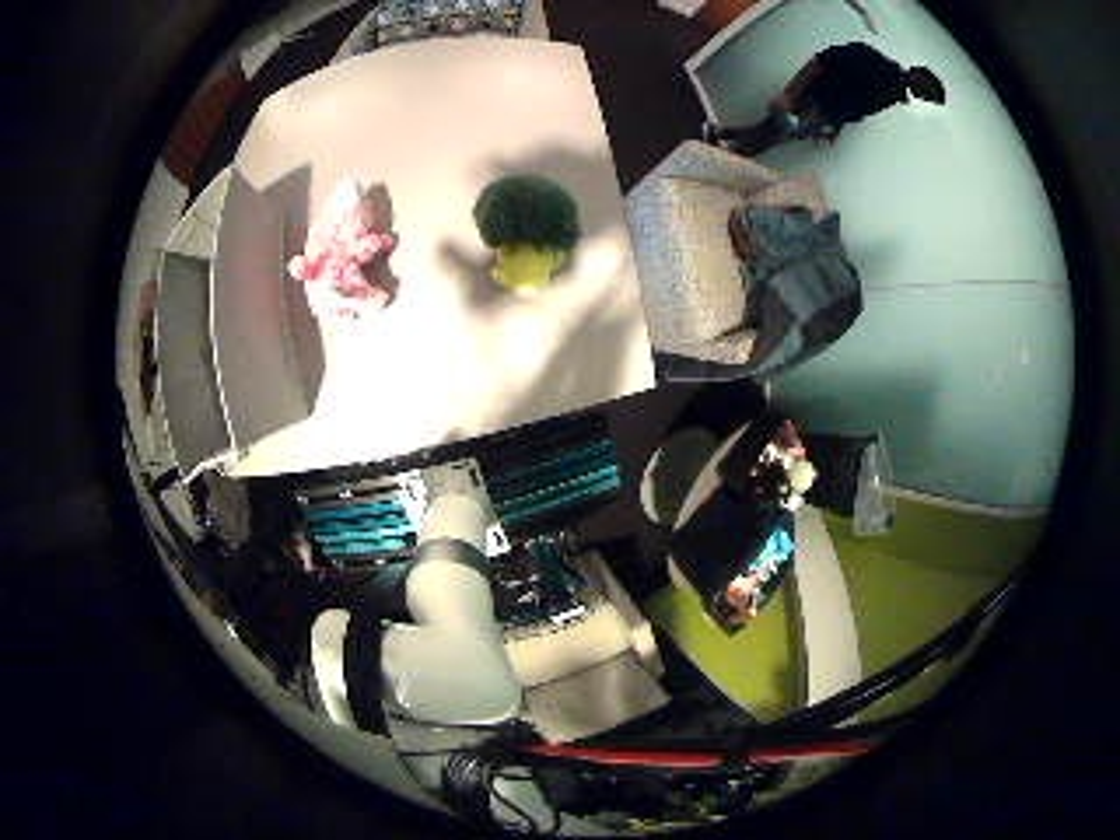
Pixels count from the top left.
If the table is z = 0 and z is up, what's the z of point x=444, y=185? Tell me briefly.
Its height is 0.000 m.

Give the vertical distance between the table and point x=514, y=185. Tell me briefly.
Its height is 0.083 m.

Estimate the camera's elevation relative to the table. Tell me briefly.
It's 0.373 m up.

